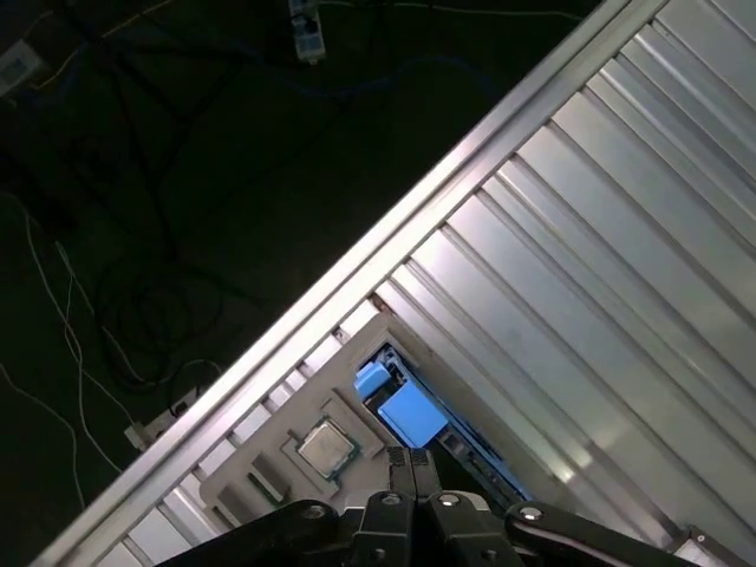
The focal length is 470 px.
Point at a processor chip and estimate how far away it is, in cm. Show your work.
Location: (326, 448)
Edges: (309, 432), (344, 466)
Apparent size = √((344 − 309)² + (466 − 432)²) = 49 px
Real size ≈ 3.6 cm
Distance from the camera = focal length × real size / apparent size = 470 × 3.6 / 49 = 34.5 cm
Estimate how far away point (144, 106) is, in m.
1.228
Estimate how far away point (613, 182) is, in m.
0.371
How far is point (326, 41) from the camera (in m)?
1.227
